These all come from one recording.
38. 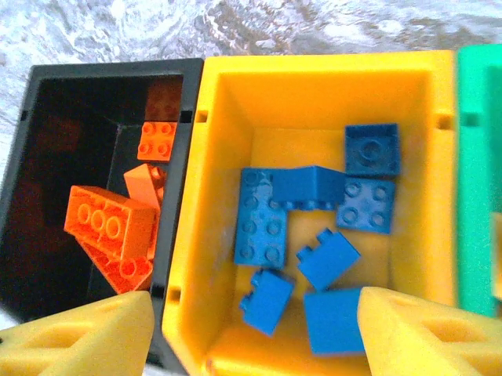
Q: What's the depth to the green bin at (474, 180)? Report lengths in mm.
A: Roughly 121 millimeters.
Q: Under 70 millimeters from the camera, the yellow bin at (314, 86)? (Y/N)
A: N
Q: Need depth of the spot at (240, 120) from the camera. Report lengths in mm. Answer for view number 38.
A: 195 millimeters, roughly.
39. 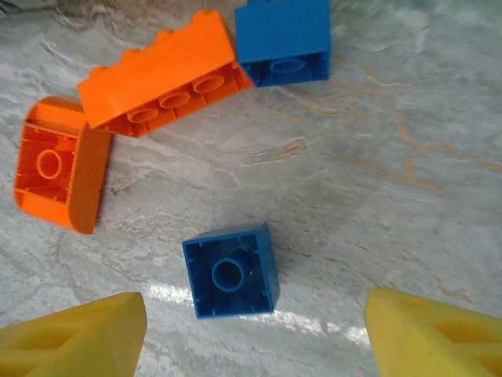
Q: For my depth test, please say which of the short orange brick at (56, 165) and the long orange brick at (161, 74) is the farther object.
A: The short orange brick is further.
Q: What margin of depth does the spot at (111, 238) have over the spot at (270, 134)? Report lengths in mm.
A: by 21 millimeters
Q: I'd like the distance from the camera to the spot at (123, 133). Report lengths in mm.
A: The spot at (123, 133) sits about 136 millimeters away.
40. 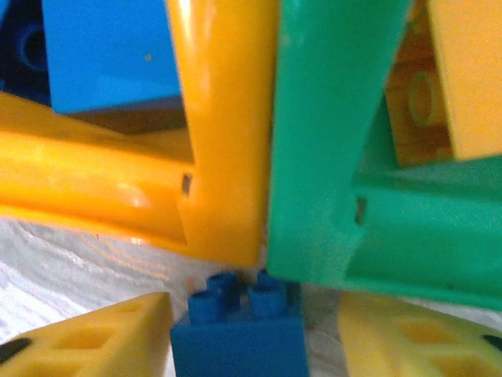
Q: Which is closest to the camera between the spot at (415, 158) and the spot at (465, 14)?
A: The spot at (465, 14).
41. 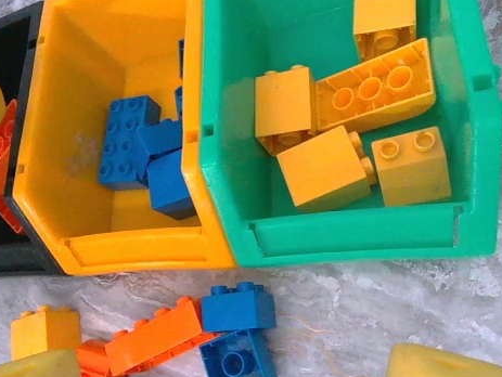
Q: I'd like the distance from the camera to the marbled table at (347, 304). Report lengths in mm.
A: The depth is 230 millimeters.
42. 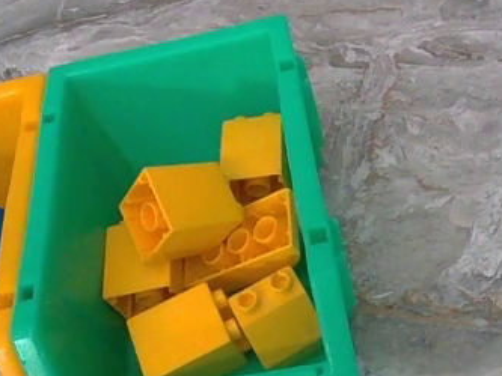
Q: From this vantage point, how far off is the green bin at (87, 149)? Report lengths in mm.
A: It's about 300 millimeters away.
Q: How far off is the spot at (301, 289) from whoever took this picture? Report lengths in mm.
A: Looks like 253 millimeters.
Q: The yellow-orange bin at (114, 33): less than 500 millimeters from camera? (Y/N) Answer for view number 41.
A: Y
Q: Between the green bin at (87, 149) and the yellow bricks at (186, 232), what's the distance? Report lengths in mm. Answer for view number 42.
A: They're about 79 millimeters apart.
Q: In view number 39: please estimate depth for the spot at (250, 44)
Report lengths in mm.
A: The depth is 103 millimeters.
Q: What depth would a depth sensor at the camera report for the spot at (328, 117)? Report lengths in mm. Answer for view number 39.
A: Depth: 129 millimeters.
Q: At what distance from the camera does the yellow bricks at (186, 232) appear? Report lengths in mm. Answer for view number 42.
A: Somewhere near 252 millimeters.
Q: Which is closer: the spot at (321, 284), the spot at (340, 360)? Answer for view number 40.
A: The closer one is the spot at (321, 284).
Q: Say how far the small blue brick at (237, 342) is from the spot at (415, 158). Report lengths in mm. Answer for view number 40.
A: About 65 millimeters apart.
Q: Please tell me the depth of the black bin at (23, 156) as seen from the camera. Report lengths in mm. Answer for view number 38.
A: The black bin at (23, 156) sits about 186 millimeters away.
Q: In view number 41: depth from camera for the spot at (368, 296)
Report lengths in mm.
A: Roughly 227 millimeters.
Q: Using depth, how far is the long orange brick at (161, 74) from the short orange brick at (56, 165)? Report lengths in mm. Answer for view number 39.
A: About 69 millimeters.
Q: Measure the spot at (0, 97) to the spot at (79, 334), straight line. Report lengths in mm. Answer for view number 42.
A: Straight line: 128 millimeters.
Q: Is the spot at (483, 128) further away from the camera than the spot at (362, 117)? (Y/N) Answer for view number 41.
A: N
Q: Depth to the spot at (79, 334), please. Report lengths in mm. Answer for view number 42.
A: Close to 249 millimeters.
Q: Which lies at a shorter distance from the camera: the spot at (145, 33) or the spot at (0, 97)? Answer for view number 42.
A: The spot at (0, 97) is closer to the camera.
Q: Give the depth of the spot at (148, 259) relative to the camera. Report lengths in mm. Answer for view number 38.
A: 207 millimeters.
